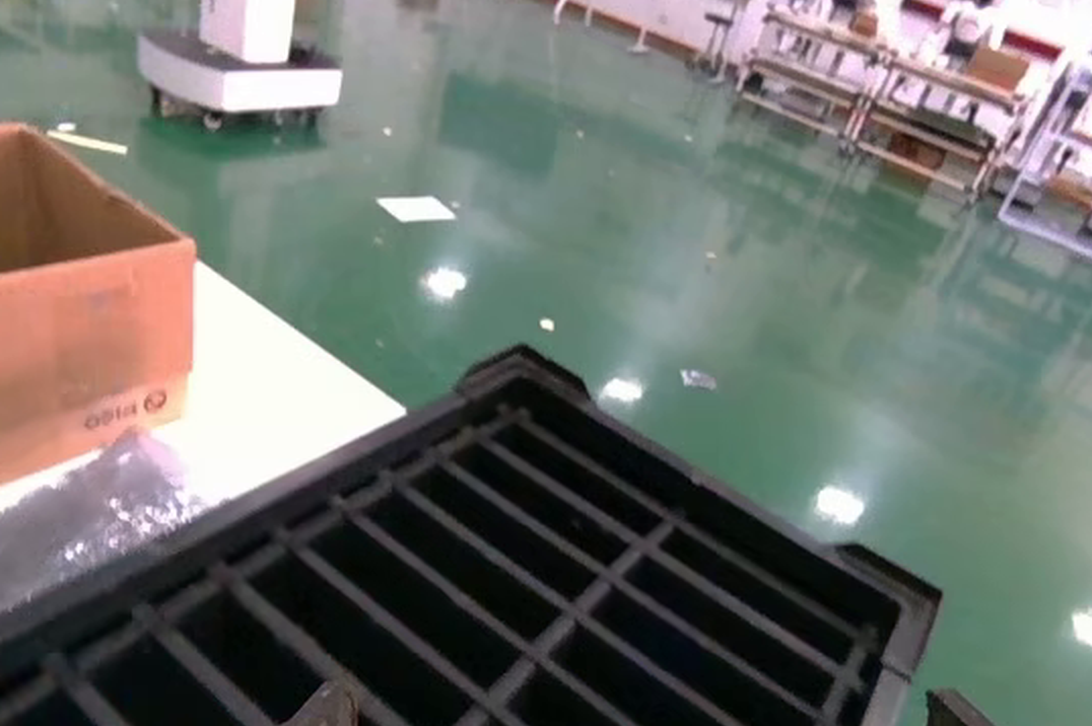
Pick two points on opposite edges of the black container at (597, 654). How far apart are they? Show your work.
Real size ≈ 46.3 cm
Edge pixels: (47, 598), (938, 598)
Apparent size = 938 − 47 = 891 px
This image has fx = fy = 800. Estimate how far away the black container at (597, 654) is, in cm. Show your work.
Distance from the camera = focal length × real size ÷ apparent size = 800 × 46.3 ÷ 891 = 41.6 cm
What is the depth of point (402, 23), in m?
5.345
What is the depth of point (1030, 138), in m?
5.549
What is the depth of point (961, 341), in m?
3.403
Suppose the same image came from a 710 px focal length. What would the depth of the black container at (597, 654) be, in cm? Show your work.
Distance from the camera = focal length × real size ÷ apparent size = 710 × 46.3 ÷ 891 = 36.9 cm
